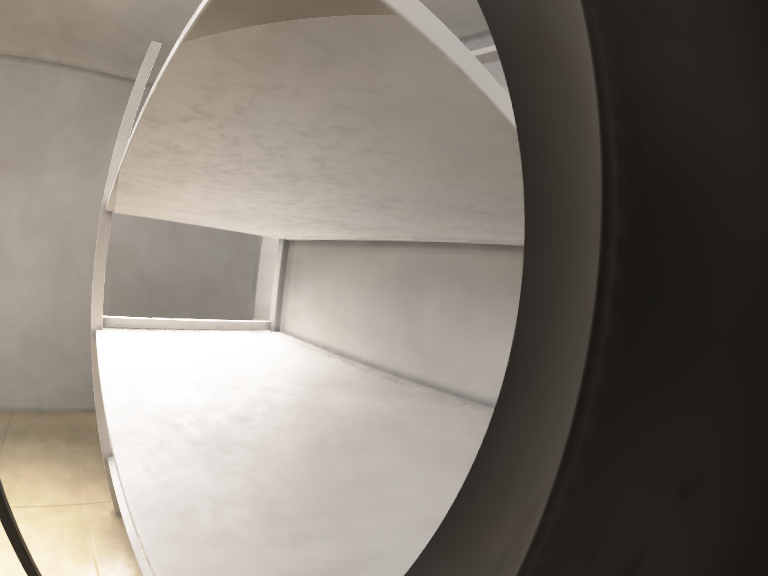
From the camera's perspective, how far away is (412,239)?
1204 mm

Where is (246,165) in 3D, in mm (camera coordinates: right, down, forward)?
(-215, -191, 492)

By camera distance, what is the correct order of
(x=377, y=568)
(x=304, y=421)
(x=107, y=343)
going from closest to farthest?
(x=377, y=568) → (x=304, y=421) → (x=107, y=343)

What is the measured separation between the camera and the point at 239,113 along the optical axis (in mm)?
305

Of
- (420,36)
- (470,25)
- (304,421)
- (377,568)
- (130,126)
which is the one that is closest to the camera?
(420,36)

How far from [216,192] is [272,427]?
54.0 centimetres

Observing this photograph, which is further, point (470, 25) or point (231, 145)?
point (470, 25)

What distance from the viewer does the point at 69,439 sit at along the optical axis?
1525mm

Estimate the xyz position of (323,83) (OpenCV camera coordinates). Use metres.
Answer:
(-0.049, -0.165, 0.245)

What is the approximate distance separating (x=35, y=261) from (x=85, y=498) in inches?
66.55

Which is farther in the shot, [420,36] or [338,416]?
[338,416]

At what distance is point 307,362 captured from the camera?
1.29 metres

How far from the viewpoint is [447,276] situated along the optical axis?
1.14 metres

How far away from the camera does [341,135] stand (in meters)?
0.35

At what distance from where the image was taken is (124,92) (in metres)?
1.91

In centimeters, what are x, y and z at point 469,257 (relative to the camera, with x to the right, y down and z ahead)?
(27.4, -9.8, 109.2)

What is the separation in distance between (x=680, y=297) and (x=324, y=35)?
0.762ft

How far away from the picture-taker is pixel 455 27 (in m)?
1.45

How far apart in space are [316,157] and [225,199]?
1.528 feet

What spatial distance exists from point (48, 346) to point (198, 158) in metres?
2.65

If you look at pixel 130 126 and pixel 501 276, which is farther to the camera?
pixel 130 126

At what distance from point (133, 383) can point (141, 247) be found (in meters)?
2.06

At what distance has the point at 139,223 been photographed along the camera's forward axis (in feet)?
7.33
